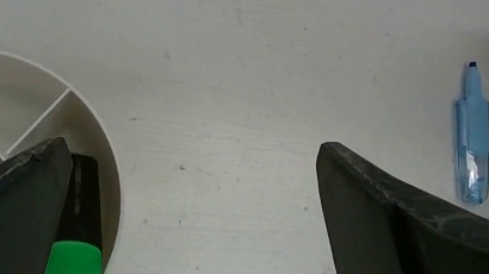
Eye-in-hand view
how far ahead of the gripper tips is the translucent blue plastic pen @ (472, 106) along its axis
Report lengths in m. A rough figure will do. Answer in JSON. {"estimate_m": 0.15}
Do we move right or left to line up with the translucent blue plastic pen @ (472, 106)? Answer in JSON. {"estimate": "right"}
